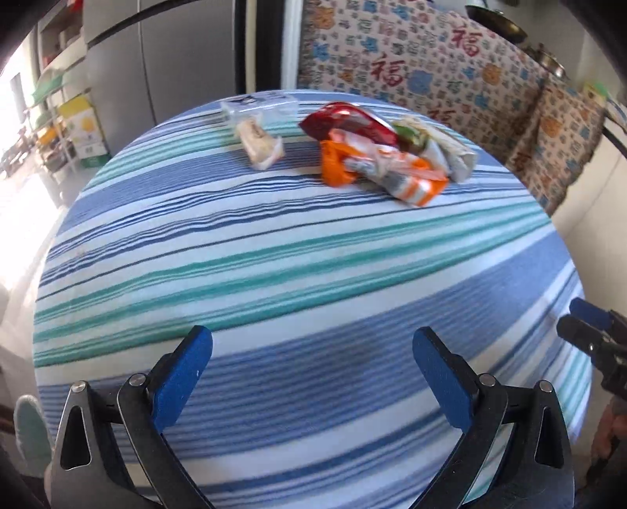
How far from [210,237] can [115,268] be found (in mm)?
80

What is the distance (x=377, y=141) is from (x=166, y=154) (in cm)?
21.8

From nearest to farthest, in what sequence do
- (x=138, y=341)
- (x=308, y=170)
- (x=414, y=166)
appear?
(x=138, y=341), (x=414, y=166), (x=308, y=170)

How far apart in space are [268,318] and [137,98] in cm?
104.2

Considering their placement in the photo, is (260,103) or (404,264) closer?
(404,264)

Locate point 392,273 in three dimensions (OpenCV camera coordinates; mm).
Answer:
(55, 12, 153)

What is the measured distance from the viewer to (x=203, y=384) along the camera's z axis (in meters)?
0.102

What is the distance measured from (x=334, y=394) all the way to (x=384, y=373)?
30 mm

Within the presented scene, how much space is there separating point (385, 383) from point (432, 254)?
10.3 centimetres

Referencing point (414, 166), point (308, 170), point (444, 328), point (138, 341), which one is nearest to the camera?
point (138, 341)

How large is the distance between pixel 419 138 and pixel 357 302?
0.514ft

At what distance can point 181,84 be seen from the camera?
1.946 feet

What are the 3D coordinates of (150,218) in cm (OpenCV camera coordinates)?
(-12.8, -3.0, 15.9)

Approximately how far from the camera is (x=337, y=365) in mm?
117

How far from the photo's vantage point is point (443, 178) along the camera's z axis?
0.170 m

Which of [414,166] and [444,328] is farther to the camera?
[414,166]

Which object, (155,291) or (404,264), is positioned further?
(404,264)

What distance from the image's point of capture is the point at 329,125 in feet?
0.576

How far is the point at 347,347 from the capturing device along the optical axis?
0.124 metres

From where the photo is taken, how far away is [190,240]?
0.152 meters

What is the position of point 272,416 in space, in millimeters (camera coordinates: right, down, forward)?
(-19, 79, 97)

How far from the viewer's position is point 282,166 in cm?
20.8

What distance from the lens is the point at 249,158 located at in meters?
0.212
